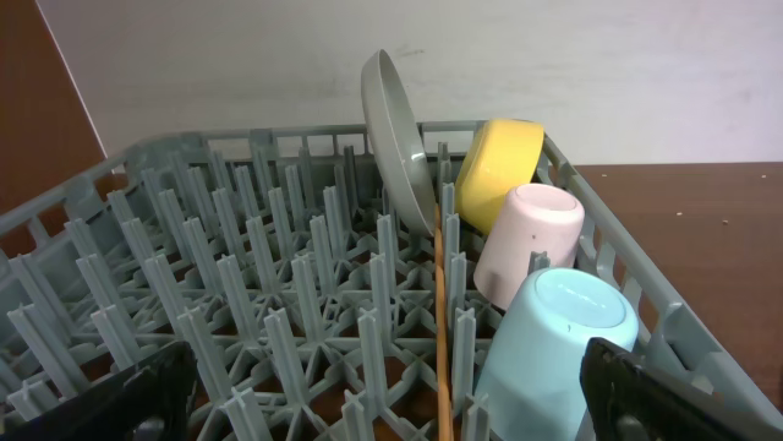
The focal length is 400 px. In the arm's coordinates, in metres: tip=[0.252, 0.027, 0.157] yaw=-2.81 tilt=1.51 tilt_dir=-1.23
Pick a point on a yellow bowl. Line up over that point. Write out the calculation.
Yellow bowl: at (502, 158)
Going straight down, the gripper lands: below the picture
Gap right in the picture ≈ 0.089 m
Gap up in the picture ≈ 0.251 m
Picture right, in the arm's axes = (cos(yaw), sin(yaw)) = (cos(-2.81), sin(-2.81)) = (-0.946, -0.326)
Picture up, in the arm's axes = (-sin(yaw), cos(yaw)) = (0.326, -0.946)
Move = gap right × picture right + gap up × picture up = 0.089 × (-0.946, -0.326) + 0.251 × (0.326, -0.946) = (-0.002, -0.266) m
Target = tip + move = (0.252, 0.027) + (-0.002, -0.266) = (0.250, -0.239) m
Distance to move = √((-0.002)² + (-0.266)²) = 0.266 m
Already lined up (within 0.02 m)? 0.266 ≥ 0.02, so no
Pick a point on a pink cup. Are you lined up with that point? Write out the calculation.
Pink cup: at (540, 221)
Going straight down, the gripper lands: below the picture
Gap right in the picture ≈ 0.099 m
Gap up in the picture ≈ 0.173 m
Picture right, in the arm's axes = (cos(yaw), sin(yaw)) = (cos(-2.81), sin(-2.81)) = (-0.946, -0.326)
Picture up, in the arm's axes = (-sin(yaw), cos(yaw)) = (0.326, -0.946)
Move = gap right × picture right + gap up × picture up = 0.099 × (-0.946, -0.326) + 0.173 × (0.326, -0.946) = (-0.037, -0.196) m
Target = tip + move = (0.252, 0.027) + (-0.037, -0.196) = (0.215, -0.169) m
Distance to move = √((-0.037)² + (-0.196)²) = 0.199 m
Lined up (within 0.02 m)? 0.199 ≥ 0.02, so no
